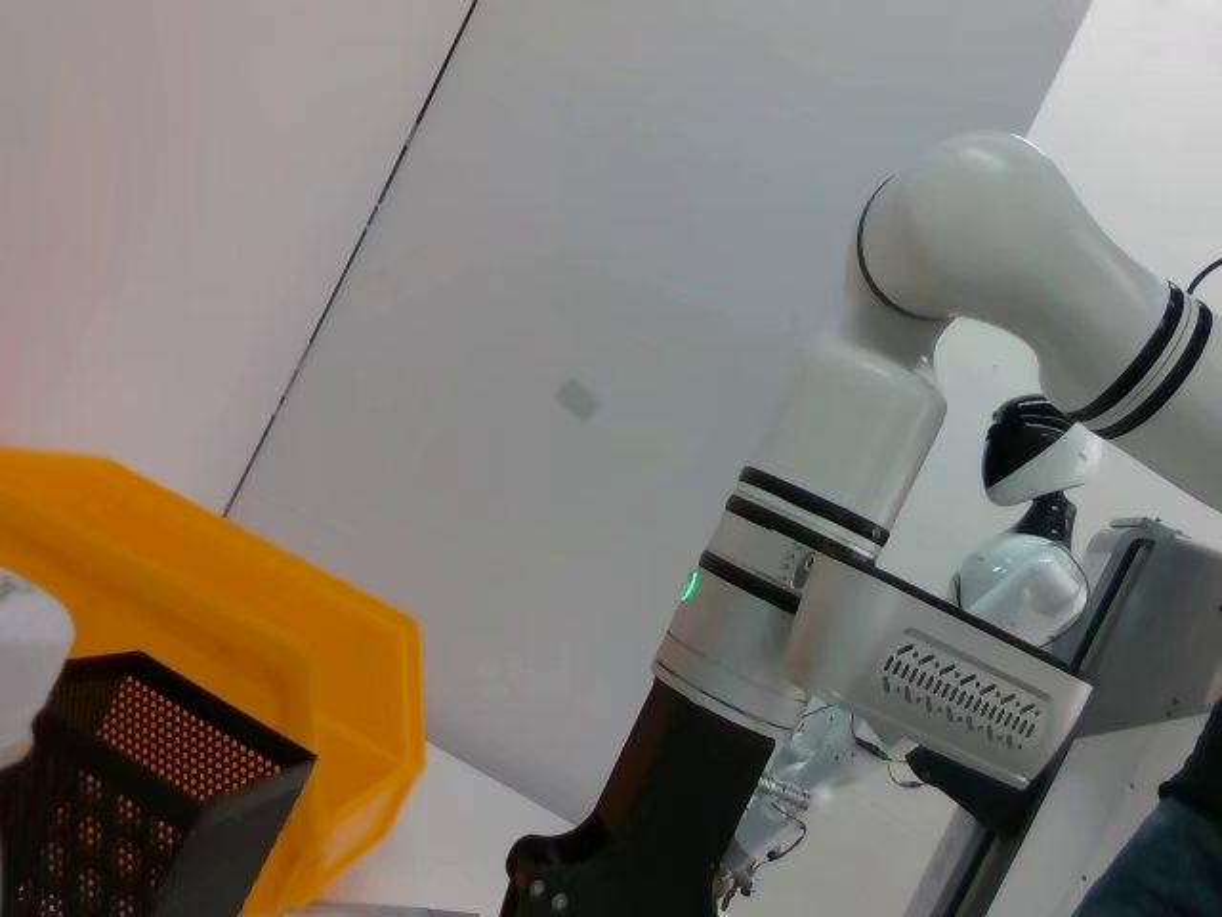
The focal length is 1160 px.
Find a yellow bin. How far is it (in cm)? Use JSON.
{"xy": [159, 577], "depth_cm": 43.1}
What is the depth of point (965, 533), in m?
2.442
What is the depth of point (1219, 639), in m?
1.822
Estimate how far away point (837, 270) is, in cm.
81.2
